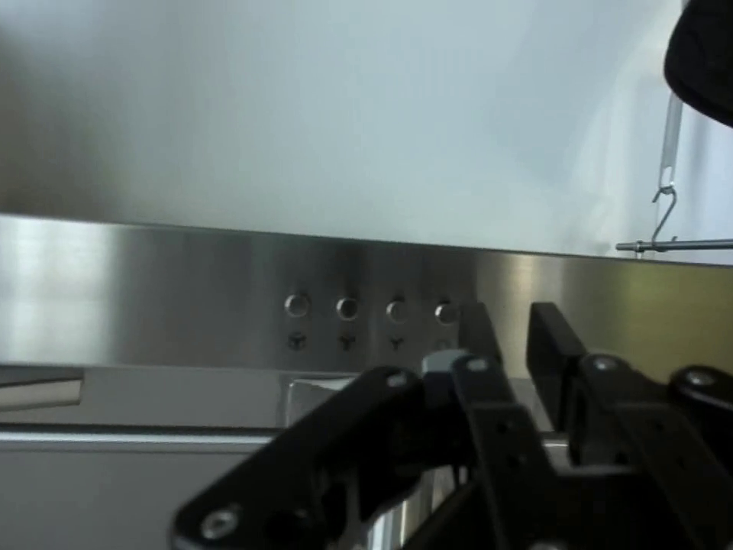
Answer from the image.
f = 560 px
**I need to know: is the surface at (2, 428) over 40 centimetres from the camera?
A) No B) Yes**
A)

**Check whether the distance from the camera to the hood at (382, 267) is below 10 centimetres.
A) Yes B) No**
B)

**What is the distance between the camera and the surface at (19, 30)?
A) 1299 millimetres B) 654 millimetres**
B)

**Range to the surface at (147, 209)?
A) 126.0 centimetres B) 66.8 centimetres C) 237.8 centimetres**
B)

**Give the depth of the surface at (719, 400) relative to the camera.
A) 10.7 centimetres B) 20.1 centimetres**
A)

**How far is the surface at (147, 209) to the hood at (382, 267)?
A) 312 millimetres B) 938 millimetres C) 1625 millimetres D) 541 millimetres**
D)

